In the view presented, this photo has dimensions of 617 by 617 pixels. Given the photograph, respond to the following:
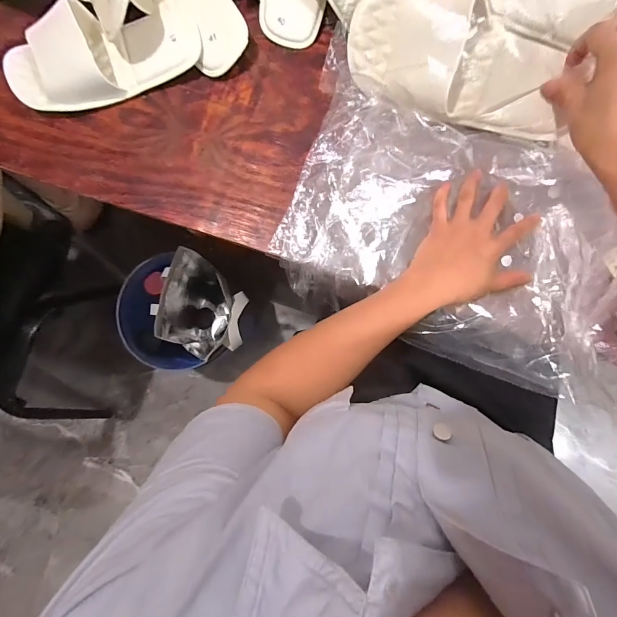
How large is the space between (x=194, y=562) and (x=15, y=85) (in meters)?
0.571

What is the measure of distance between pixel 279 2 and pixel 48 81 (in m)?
0.294

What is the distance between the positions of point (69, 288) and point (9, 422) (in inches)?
18.74

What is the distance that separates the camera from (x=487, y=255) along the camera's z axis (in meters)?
0.370

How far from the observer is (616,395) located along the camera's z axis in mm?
989

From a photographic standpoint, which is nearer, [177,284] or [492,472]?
[492,472]

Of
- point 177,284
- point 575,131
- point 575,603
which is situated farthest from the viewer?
point 177,284

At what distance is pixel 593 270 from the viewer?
39.7cm

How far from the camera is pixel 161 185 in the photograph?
16.99 inches

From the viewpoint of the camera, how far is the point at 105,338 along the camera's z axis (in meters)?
1.170

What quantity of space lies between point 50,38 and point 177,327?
0.644 metres

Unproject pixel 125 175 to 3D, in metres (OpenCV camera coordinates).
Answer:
(-0.222, -0.163, 0.432)

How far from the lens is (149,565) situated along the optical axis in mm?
177

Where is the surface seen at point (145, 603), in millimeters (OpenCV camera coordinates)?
(-74, 135, 163)

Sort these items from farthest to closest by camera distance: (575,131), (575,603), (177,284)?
(177,284) > (575,131) > (575,603)

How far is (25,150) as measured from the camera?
0.436 meters

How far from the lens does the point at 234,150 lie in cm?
43.4

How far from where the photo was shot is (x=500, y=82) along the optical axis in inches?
14.61

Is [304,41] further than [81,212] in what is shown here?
No

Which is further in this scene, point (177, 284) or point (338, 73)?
point (177, 284)

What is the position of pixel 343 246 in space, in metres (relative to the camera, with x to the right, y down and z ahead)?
(0.043, -0.076, 0.415)

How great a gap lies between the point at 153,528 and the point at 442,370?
0.381m

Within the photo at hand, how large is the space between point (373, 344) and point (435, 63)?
0.306 meters
